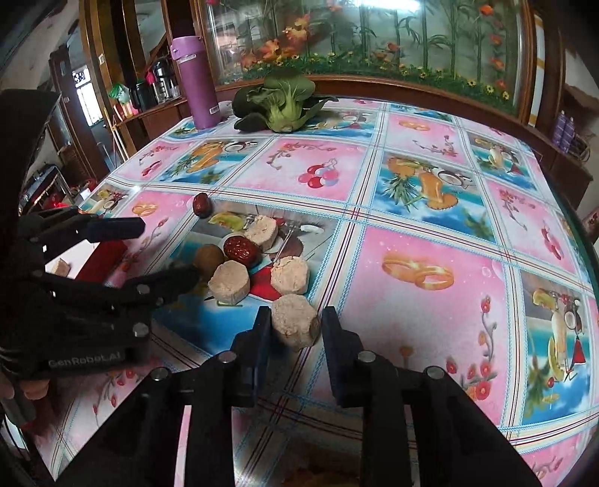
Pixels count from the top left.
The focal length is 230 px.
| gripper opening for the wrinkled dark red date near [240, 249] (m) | 0.016 |
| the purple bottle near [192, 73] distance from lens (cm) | 31.0 |
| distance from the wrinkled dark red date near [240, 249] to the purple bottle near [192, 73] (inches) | 16.3 |
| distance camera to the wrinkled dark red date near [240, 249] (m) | 0.149 |
